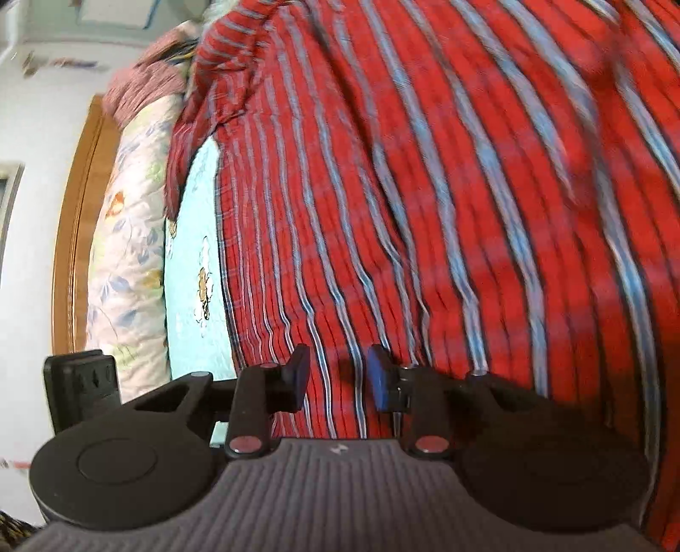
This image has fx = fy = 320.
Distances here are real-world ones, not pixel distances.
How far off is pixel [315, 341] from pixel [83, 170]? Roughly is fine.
158 cm
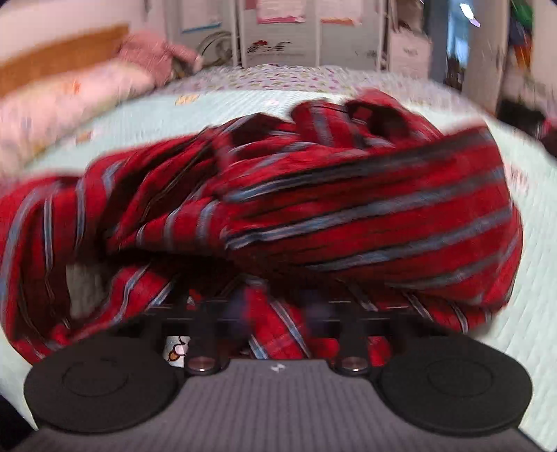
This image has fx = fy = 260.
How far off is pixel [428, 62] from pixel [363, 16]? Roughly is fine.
65 cm
